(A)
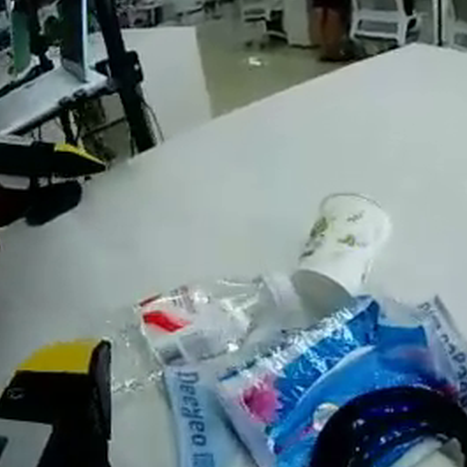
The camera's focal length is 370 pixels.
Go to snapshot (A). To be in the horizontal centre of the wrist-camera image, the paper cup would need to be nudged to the left.
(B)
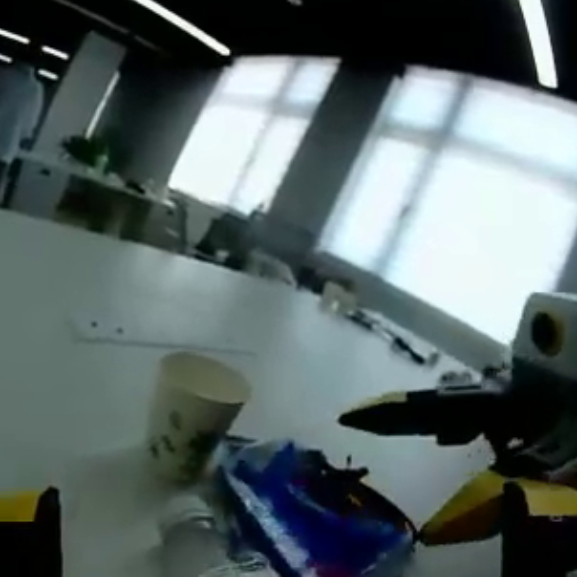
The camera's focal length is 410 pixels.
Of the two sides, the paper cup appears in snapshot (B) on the left.
